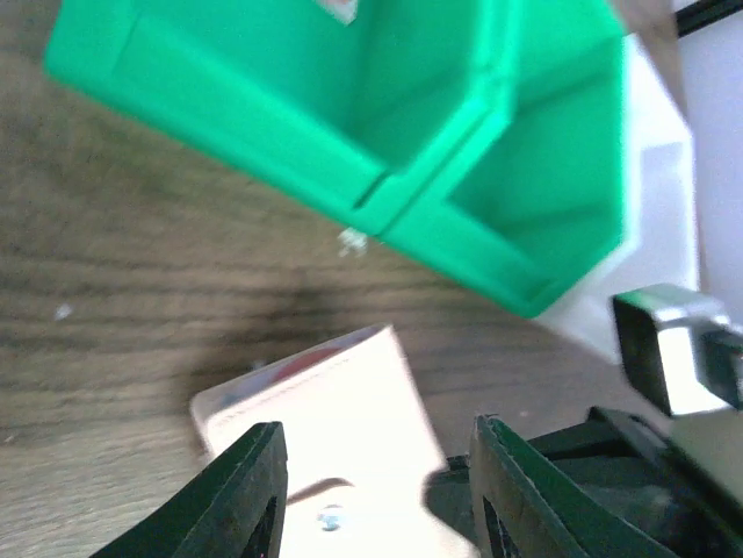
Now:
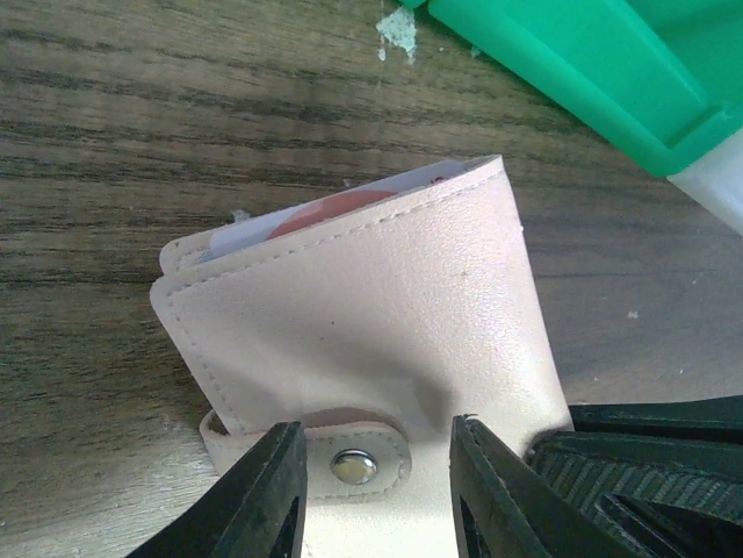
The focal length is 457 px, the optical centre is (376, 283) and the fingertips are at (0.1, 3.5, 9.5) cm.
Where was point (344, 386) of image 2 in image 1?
[323, 465]
